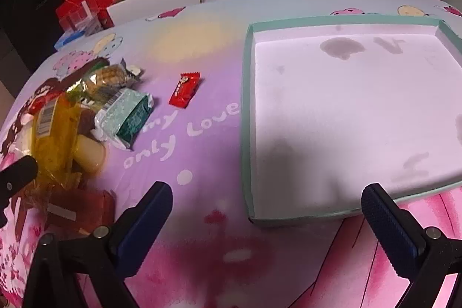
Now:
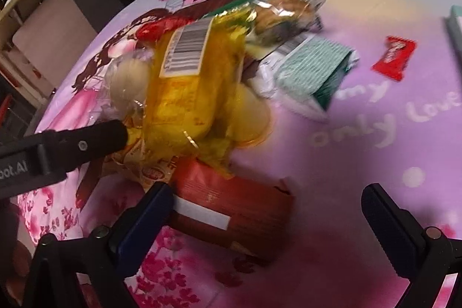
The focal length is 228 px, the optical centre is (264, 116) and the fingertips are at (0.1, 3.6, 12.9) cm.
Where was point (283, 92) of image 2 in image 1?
[107, 135]
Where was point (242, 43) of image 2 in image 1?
[79, 108]
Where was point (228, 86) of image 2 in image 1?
[72, 138]
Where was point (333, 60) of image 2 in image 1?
[131, 107]
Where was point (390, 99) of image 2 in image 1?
[176, 123]
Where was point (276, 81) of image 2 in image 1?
[102, 129]
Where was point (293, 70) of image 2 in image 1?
[108, 119]
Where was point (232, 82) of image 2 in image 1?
[73, 135]
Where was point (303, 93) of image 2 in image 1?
[111, 134]
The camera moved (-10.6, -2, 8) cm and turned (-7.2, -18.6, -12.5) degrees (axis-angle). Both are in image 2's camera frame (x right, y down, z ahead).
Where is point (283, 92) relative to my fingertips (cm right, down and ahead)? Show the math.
Same point in image 1: (107, 135)
Lens distortion: too large to triangulate
Depth by eye ≈ 16.0 cm
Right of the camera = (x − centre x) × depth / focal length = (283 − 264) × 16.0 / 228 = 1.3 cm
Down from the camera = (y − centre y) × depth / focal length = (92 − 116) × 16.0 / 228 = -1.7 cm
From the fingertips = (right, down, depth) − fingertips = (1.3, -1.7, 16.0) − (0.1, 3.6, 12.9) = (1.2, -5.3, 3.1) cm
Would closing now pinch that exact spot? no
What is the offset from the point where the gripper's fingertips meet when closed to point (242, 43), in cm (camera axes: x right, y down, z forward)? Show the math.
Same point in image 1: (79, 108)
Lens distortion: too large to triangulate
Depth by eye ≈ 14.7 cm
Right of the camera ≈ -1.5 cm
Down from the camera ≈ -4.9 cm
From the fingertips = (right, down, depth) − fingertips = (-1.5, -4.9, 14.7) − (0.1, 3.6, 12.9) = (-1.6, -8.5, 1.8) cm
Would closing now pinch that exact spot? no
